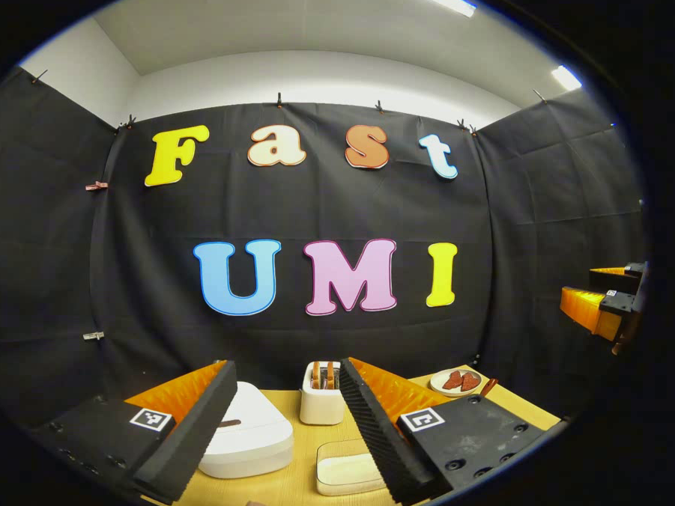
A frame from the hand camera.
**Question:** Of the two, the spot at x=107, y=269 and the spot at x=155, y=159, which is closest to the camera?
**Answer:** the spot at x=107, y=269

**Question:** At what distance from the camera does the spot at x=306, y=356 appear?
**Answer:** roughly 83.3 centimeters

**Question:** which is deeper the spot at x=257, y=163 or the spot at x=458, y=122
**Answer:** the spot at x=458, y=122

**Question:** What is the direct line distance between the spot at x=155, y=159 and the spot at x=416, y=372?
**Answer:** roughly 160.3 centimeters

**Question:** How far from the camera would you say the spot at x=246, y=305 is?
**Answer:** roughly 80.8 centimeters

